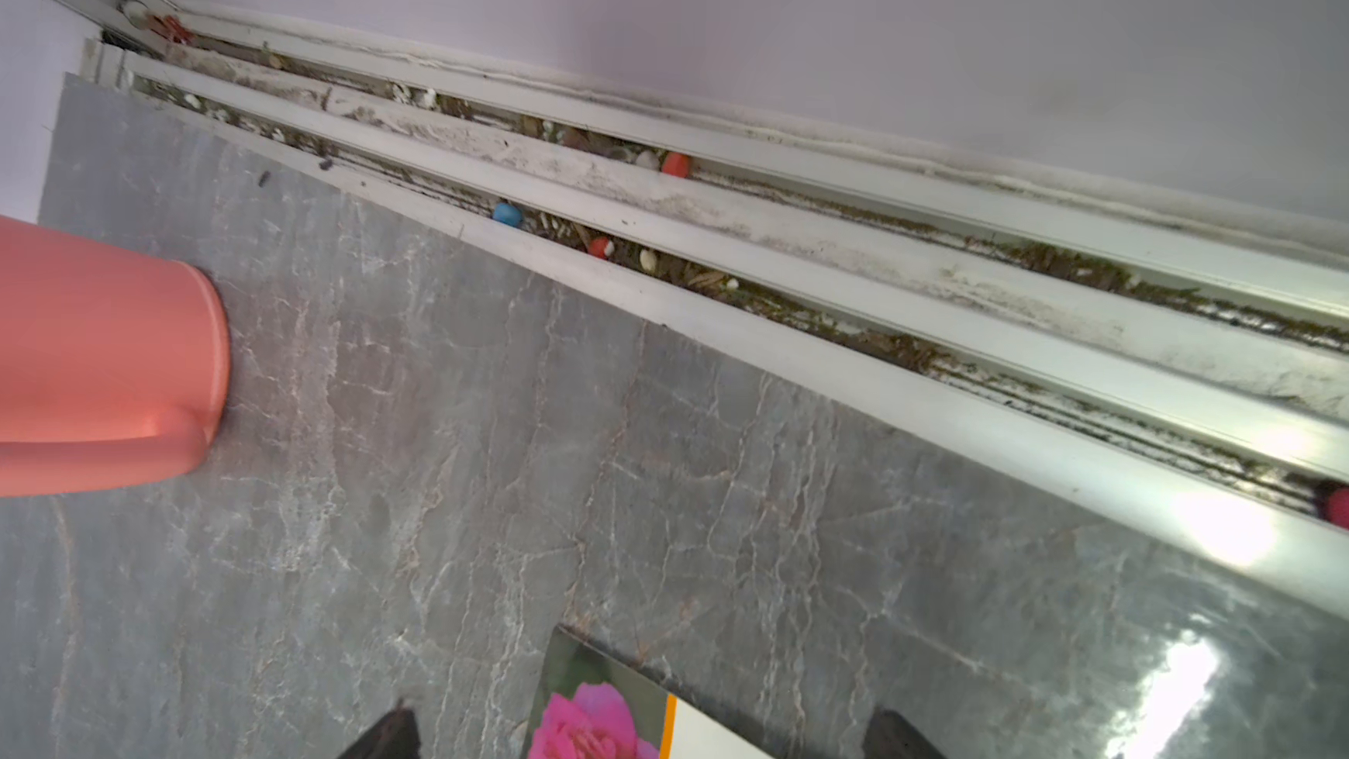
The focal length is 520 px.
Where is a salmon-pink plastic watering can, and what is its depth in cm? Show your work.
Position in the image: (55, 340)
Edge pixels: (58, 232), (58, 491)
Apparent size = 491 - 232 = 259 px
Physical size ~ 9.1 cm
Distance = focal length * physical size / apparent size = 520 * 9.1 / 259 = 18.3 cm
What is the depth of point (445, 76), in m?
0.224
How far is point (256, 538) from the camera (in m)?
0.221
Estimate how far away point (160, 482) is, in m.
0.254
